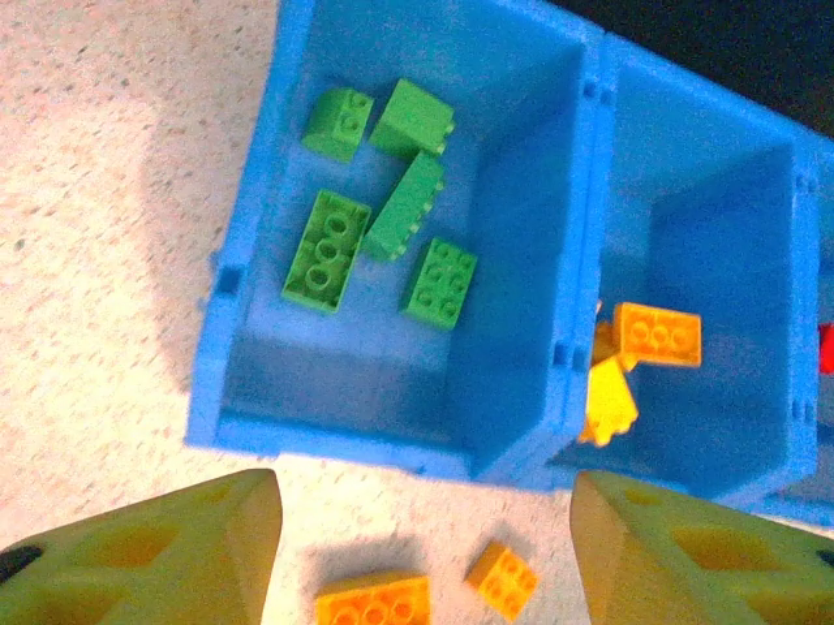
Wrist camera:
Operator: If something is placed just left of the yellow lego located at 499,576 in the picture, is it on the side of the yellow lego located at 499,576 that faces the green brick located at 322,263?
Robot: yes
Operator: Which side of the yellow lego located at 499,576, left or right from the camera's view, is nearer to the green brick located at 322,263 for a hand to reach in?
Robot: left
